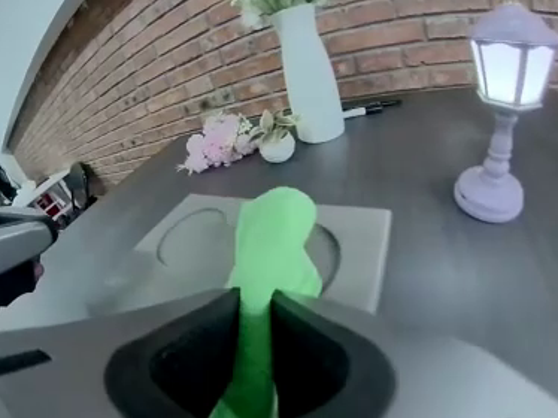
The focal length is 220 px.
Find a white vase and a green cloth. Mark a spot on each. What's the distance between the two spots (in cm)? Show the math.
White vase: at (308, 72), depth ≈ 35.3 cm
Green cloth: at (275, 223), depth ≈ 11.5 cm
Difference across the image ≈ 21.9 cm
Depth difference = 35.3 - 11.5 = 23.8 cm
Total distance = sqrt(difference across the image^2 + depth difference^2) = sqrt(21.9^2 + 23.8^2) = 32.3 cm
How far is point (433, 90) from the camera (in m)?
0.45
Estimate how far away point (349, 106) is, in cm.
51.1
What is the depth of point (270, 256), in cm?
10.6
